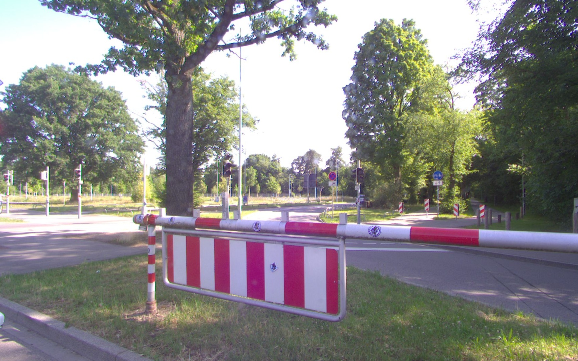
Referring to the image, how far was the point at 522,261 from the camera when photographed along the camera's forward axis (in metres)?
8.47

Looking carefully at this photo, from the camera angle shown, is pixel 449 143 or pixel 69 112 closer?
pixel 449 143

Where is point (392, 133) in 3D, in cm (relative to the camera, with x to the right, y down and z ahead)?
(1050, -460, 3260)

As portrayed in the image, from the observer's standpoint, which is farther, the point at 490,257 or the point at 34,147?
the point at 34,147

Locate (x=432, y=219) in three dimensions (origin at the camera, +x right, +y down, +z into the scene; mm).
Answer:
(9857, 2569, 22005)

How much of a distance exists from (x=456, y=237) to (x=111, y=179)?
5901cm

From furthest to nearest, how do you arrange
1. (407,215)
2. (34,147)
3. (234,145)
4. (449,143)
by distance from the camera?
(34,147), (234,145), (407,215), (449,143)

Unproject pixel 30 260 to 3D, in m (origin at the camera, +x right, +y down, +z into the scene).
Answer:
(-5.66, 1.68, 7.01)

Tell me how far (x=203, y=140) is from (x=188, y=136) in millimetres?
17845

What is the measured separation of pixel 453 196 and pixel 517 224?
8906mm

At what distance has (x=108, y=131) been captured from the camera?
45806 mm

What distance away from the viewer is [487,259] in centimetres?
879

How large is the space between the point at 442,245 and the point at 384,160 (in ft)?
77.9

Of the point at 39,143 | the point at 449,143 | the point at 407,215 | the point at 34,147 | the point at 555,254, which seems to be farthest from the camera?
the point at 34,147

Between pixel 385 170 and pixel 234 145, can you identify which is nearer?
pixel 234 145

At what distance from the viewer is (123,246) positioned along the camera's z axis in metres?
8.85

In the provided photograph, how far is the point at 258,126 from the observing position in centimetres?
3288

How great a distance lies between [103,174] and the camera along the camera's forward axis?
47370 millimetres

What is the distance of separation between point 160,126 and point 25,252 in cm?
2616

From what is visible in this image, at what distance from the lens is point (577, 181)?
479 inches

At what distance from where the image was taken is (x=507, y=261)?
337 inches

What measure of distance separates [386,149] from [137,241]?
28.0 meters

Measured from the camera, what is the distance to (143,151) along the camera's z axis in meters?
52.0
